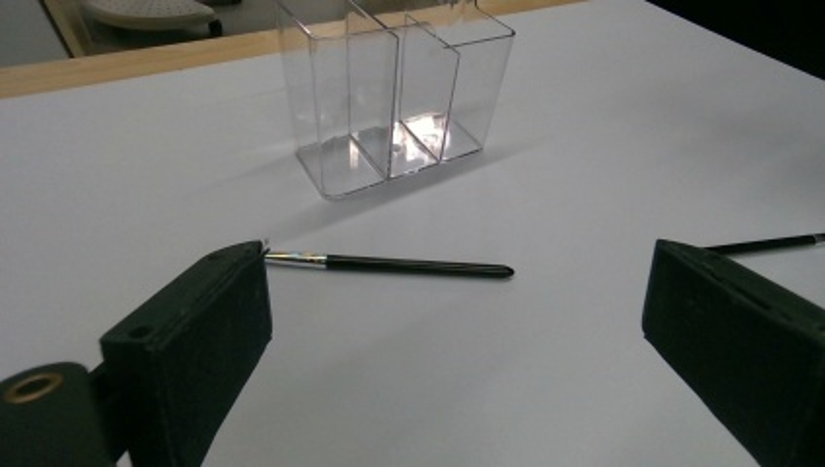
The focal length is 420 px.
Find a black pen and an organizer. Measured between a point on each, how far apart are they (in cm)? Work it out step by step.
Black pen: at (286, 257), depth: about 22.7 cm
Organizer: at (394, 72), depth: about 22.0 cm
Difference across the image: about 11.3 cm
Depth difference = 22.7 - 22.0 = 0.7 cm
Distance = sqrt(difference across the image^2 + depth difference^2) = sqrt(11.3^2 + 0.7^2) = 11.3 cm
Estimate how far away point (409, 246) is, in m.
0.24
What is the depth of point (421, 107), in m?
0.25
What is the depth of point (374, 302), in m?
0.22
